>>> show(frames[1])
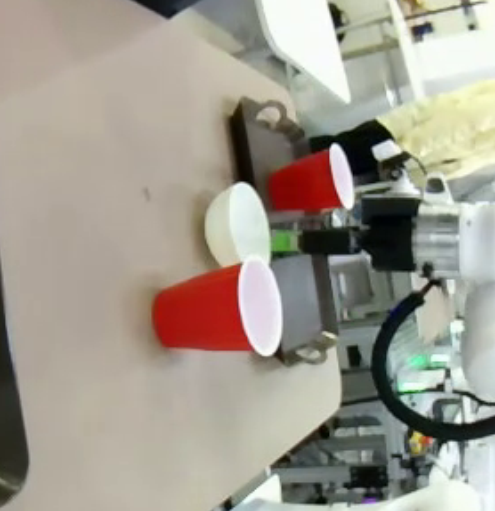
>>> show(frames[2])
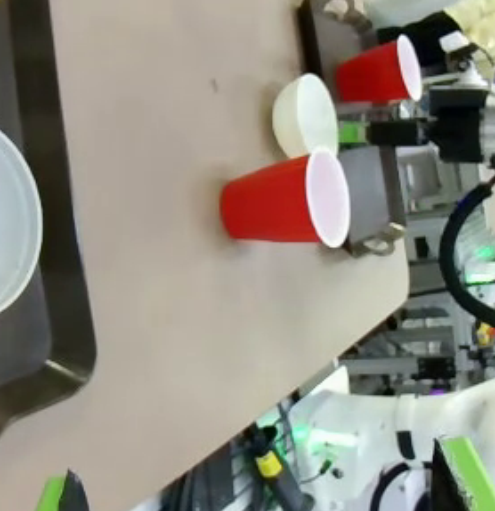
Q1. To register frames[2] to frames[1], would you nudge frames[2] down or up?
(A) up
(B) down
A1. B

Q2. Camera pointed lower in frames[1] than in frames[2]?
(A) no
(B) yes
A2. A

